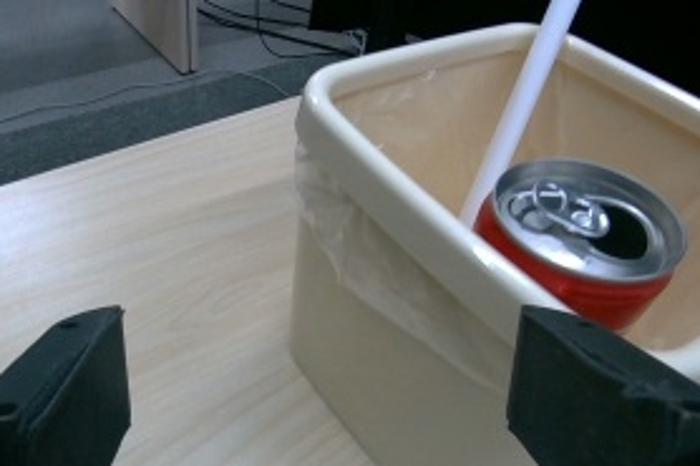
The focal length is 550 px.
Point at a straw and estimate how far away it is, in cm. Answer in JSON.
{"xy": [530, 94], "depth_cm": 23.9}
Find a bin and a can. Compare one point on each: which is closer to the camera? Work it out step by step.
Bin: at (401, 379), depth ≈ 21.6 cm
Can: at (585, 245), depth ≈ 15.6 cm
Compare the depths: 15.6 < 21.6
Closer to the camera: can
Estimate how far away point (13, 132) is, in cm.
147.0
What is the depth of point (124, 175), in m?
0.39
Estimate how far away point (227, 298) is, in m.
0.33
